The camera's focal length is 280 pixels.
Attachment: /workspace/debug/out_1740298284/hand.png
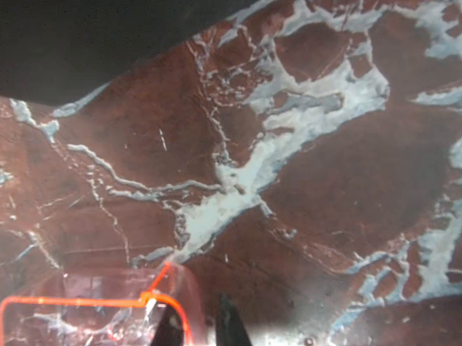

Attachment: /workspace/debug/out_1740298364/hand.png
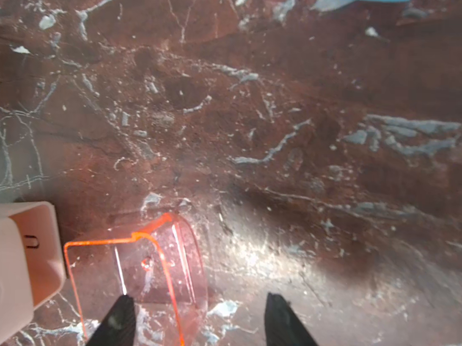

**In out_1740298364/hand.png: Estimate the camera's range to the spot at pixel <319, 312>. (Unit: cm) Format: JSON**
{"value_cm": 13.7}

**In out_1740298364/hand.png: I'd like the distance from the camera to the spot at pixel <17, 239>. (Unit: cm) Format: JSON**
{"value_cm": 13.9}

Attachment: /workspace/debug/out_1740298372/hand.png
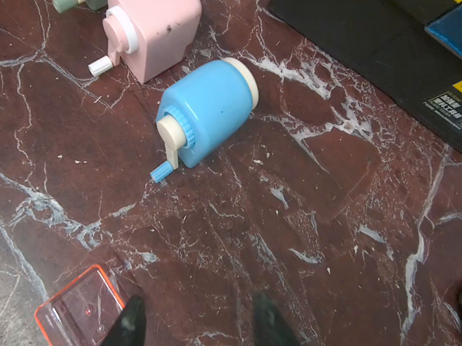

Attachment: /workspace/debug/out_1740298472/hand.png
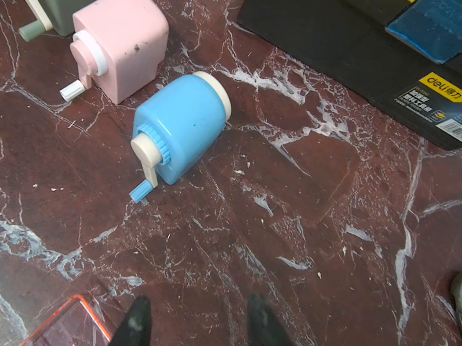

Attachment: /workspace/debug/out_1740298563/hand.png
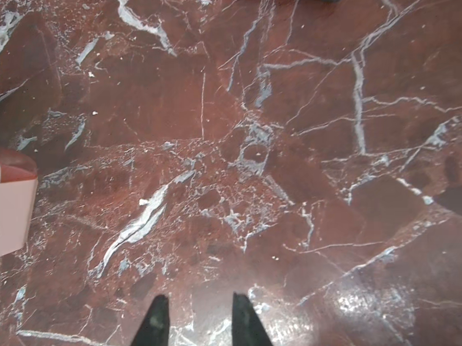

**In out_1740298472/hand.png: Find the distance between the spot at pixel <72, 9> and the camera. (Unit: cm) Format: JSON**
{"value_cm": 24.6}

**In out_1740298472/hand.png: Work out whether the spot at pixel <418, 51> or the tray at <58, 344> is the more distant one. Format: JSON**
{"value": "spot at pixel <418, 51>"}

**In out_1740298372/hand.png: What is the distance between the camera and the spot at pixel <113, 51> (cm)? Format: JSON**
{"value_cm": 24.0}

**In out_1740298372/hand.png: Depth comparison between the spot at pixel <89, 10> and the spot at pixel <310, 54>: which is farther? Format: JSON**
{"value": "spot at pixel <310, 54>"}

